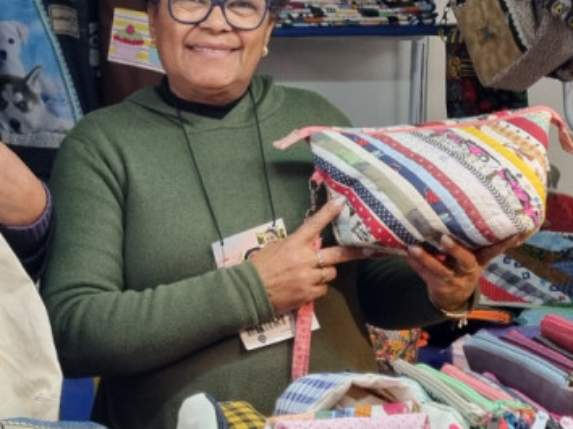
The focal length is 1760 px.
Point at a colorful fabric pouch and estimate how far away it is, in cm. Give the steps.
Position in the image: (436, 178)
Edge pixels: (316, 188), (572, 149)
Span in the image = sqrt((572 - 316)**2 + (188 - 149)**2) = 259 px
Real span ~ 25.9 cm
Depth = focal length * real span / span in the image = 1760 * 25.9 / 259 = 176.0 cm
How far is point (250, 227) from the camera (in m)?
1.943
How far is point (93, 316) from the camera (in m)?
1.862
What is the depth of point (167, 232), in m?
1.943
